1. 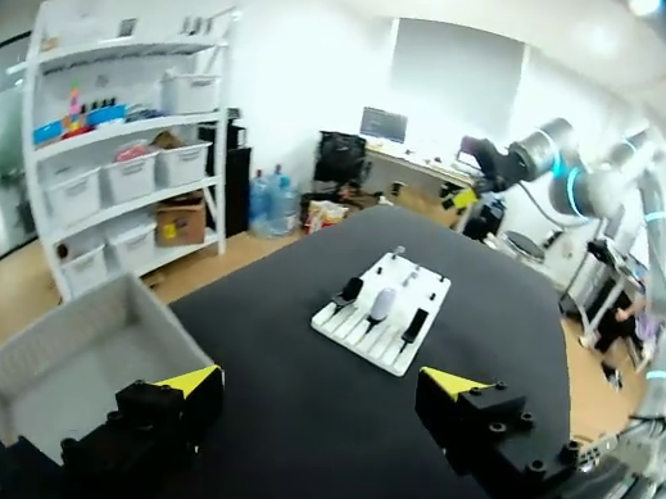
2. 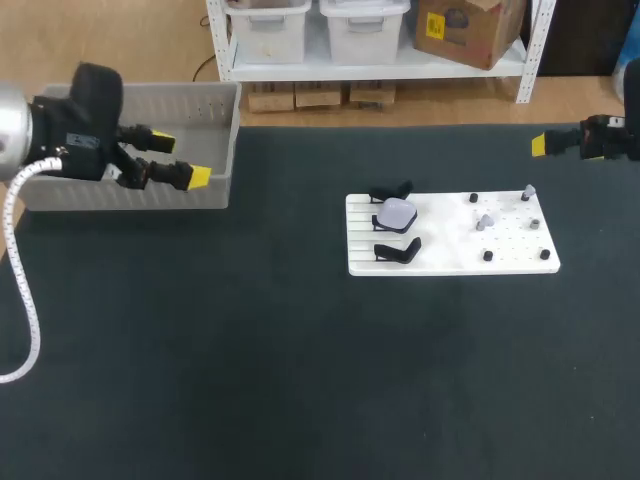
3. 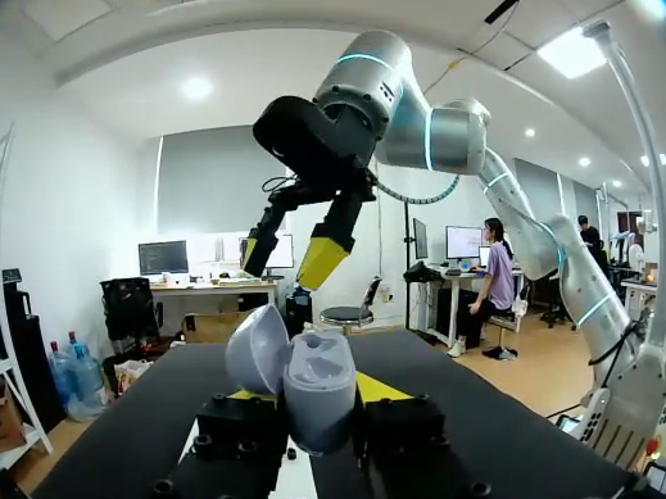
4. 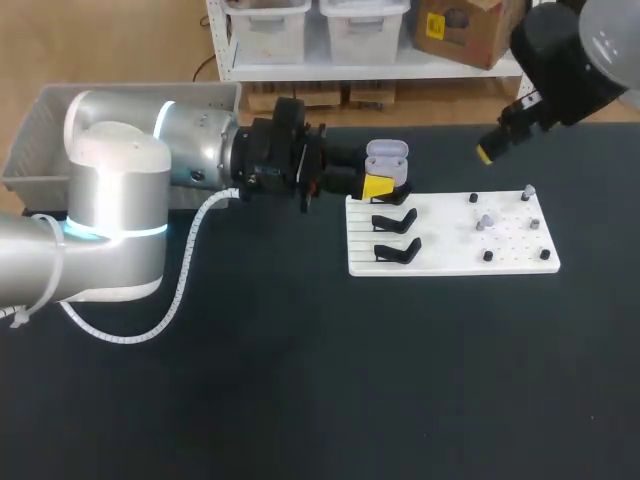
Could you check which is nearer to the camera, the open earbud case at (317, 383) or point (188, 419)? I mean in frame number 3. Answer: The open earbud case at (317, 383)
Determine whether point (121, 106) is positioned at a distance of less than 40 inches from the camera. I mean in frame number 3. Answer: No
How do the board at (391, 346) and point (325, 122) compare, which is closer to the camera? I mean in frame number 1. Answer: The board at (391, 346)
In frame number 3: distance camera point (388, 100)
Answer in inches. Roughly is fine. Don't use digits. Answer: Ten inches
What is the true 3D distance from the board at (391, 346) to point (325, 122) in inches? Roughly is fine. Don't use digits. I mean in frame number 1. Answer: One hundred thirteen inches
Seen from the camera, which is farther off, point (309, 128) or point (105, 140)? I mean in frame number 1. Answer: Point (309, 128)
